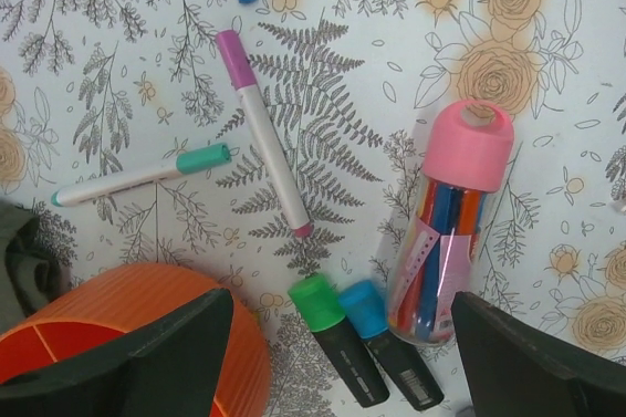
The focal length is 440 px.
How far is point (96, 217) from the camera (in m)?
0.289
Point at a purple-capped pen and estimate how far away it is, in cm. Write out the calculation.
Position in the image: (241, 75)
Endpoints: (224, 31), (304, 236)
Size in pixels = √((304 − 224)² + (236 − 31)²) = 220 px
True size ≈ 12.3 cm
Depth = focal length × true size ÷ size in pixels = 440 × 12.3 ÷ 220 = 24.6 cm
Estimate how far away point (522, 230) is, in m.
0.265
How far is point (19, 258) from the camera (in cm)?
27.5
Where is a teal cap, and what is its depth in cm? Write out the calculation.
Position in the image: (200, 159)
Endpoints: (176, 166), (229, 152)
Size in pixels = √((229 − 176)² + (166 − 152)²) = 55 px
True size ≈ 3.3 cm
Depth = focal length × true size ÷ size in pixels = 440 × 3.3 ÷ 55 = 26.4 cm
